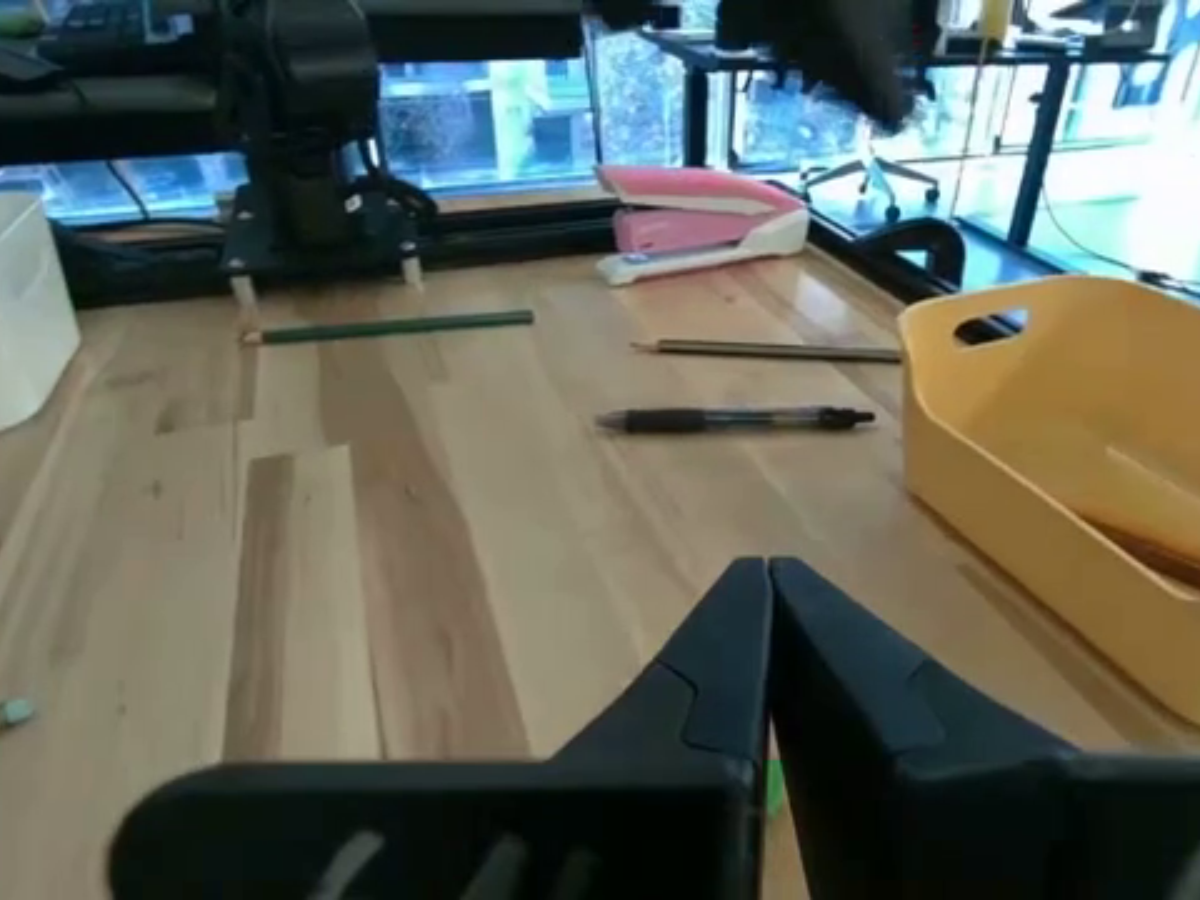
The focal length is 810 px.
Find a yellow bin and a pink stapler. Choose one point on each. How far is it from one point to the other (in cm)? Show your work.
Yellow bin: at (1146, 416), depth ≈ 38.7 cm
Pink stapler: at (723, 221), depth ≈ 59.1 cm
Offset across the image ≈ 24.8 cm
Depth offset = 59.1 - 38.7 = 20.4 cm
Straight-line distance = sqrt(offset across the image^2 + depth offset^2) = sqrt(24.8^2 + 20.4^2) = 32.1 cm
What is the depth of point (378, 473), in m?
0.37
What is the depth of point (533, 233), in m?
0.61
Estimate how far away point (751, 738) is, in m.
0.06
